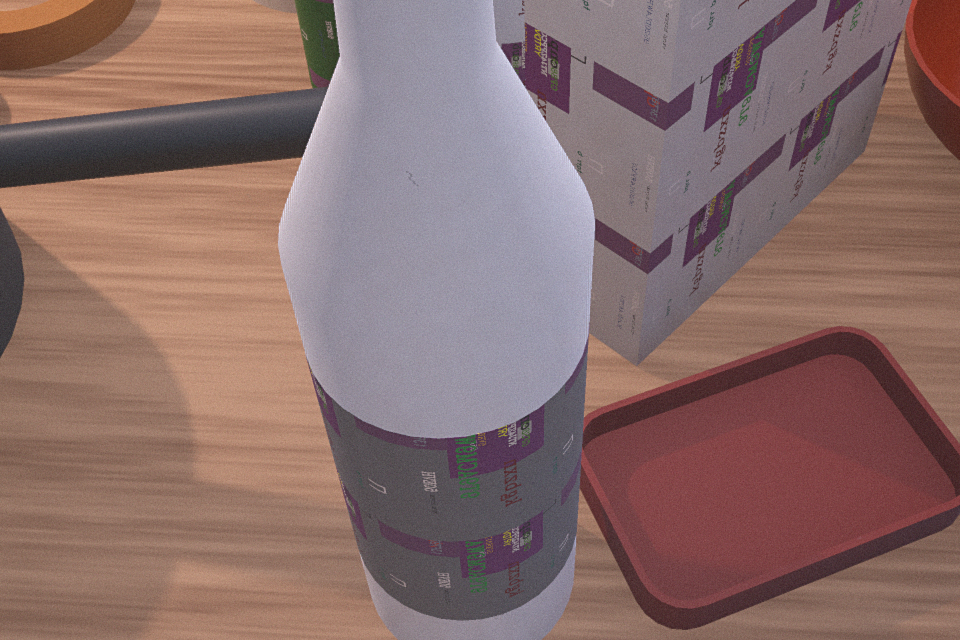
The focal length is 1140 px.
Along the viewing direction, how far away is the tray @ (766, 475)? In cm, please.
Answer: approx. 43.5 cm
Not the pixel distance, the real one: how far is the tray @ (766, 475) from the surface at (566, 406)? In cm, please.
Answer: approx. 16.7 cm
What's the length of the vector from the surface at (376, 369) to the surface at (243, 529)? In cm, please.
Answer: approx. 19.8 cm
How far off is the surface at (376, 369) from whoever took this picture? In cm, please.
Answer: approx. 25.9 cm
Give the depth of the surface at (566, 406) relative to the camera. In cm, please.
Answer: approx. 29.6 cm
